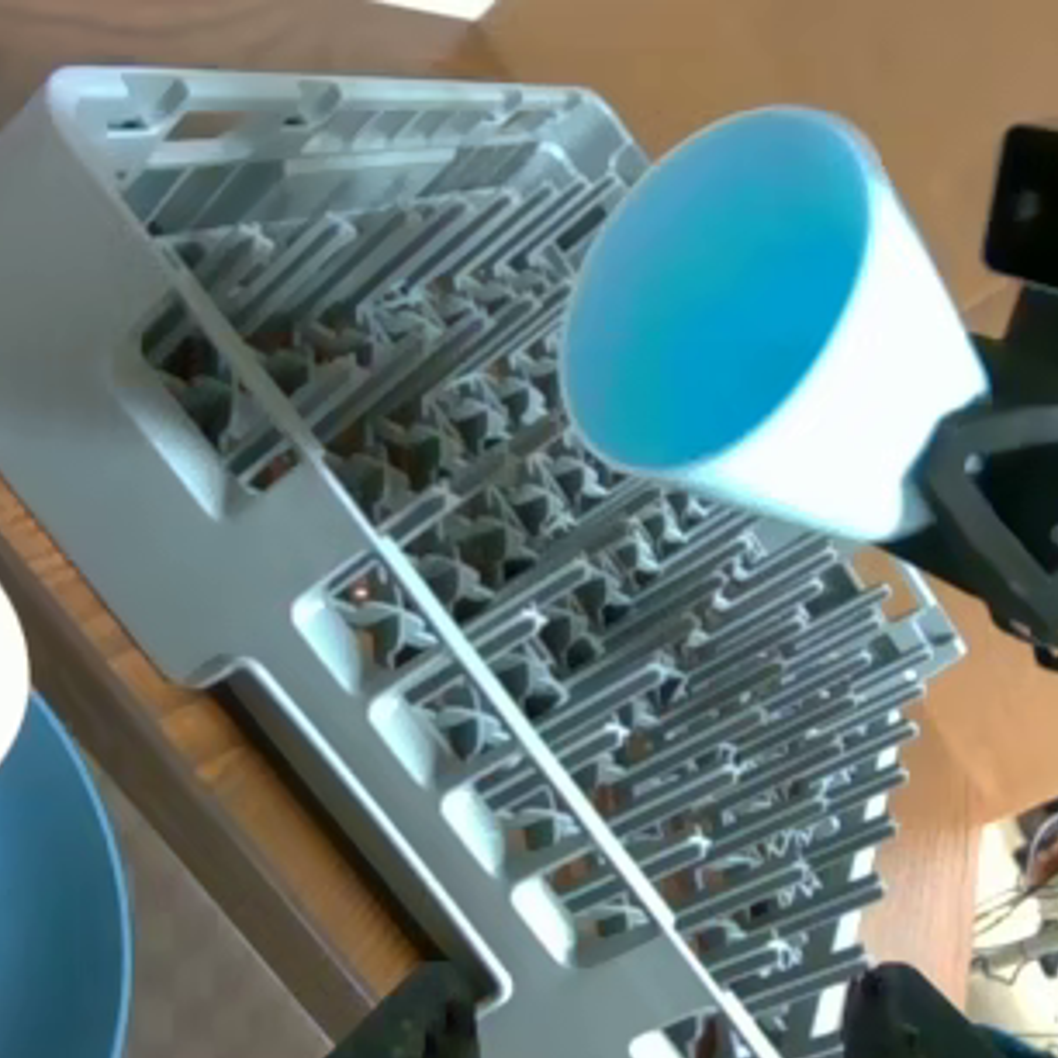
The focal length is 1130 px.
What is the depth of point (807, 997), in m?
0.509
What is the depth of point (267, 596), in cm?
35.8
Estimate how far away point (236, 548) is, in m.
0.354
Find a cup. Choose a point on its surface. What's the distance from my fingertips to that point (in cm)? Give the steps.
Where the fingertips would meet: pixel (657, 1022), depth ~ 9.5 cm
Cup: pixel (772, 364), depth ~ 24.1 cm
Ahead = object depth - fingertip depth = 24.1 - 9.5 = 14.6 cm
Right of the fingertips ~ 2.3 cm
Down from the fingertips ~ -8.9 cm
Straight-line distance = sqrt(ahead**2 + right**2 + down**2) = sqrt(14.6**2 + 2.3**2 + (-8.9)**2) = 17.3 cm
